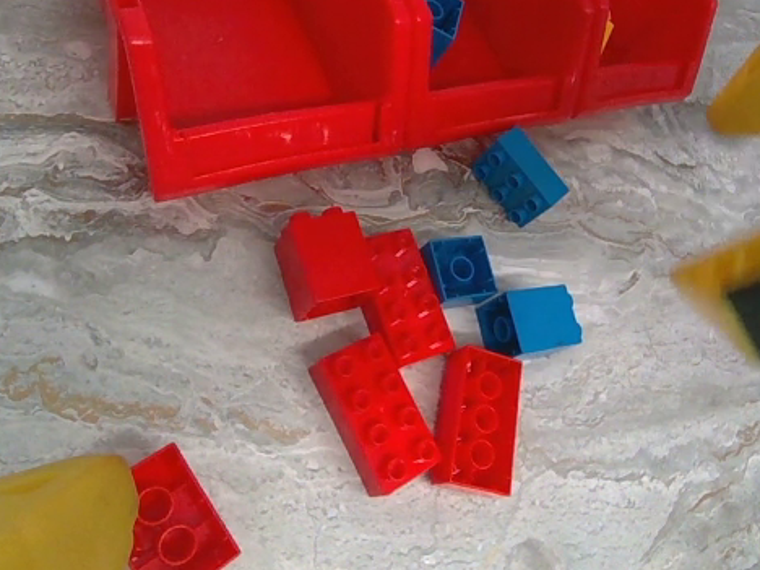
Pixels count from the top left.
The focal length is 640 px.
Mirror the photo across its vertical centre line. From the red plastic brick at x=182, y=541, which way is the red lego at x=478, y=411 now, right or left?
A. left
B. right
Answer:
A
Which side of the image centre is crowded by the red plastic brick at x=182, y=541, right or left?
A. right
B. left
Answer:
B
